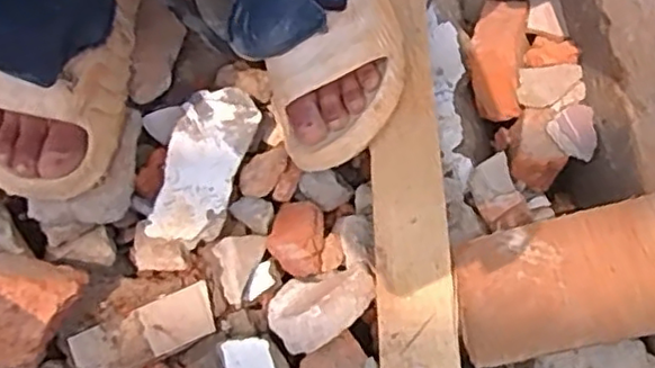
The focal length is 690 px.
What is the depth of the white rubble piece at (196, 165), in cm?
57.8
